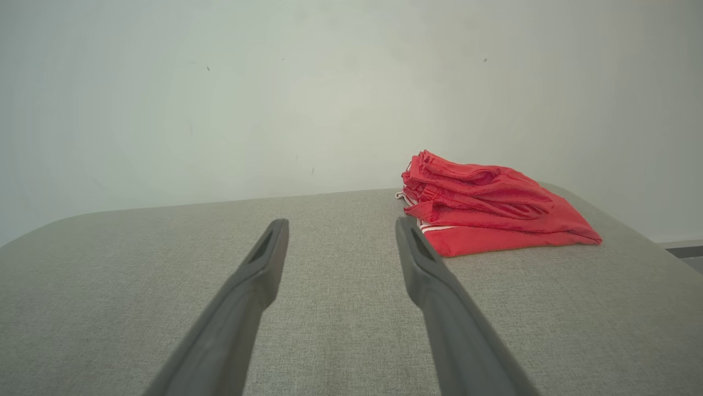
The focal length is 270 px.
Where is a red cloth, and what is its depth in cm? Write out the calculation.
Pixel: (484, 209)
Opposite edges: (492, 250), (509, 168)
Size in pixels = sqrt((509 - 492)**2 + (250 - 168)**2) = 84 px
Physical size ~ 10.0 cm
Distance = focal length * physical size / size in pixels = 270 * 10.0 / 84 = 32.1 cm
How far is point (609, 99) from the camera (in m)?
0.56
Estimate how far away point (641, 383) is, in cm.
17.3
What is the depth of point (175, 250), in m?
0.35
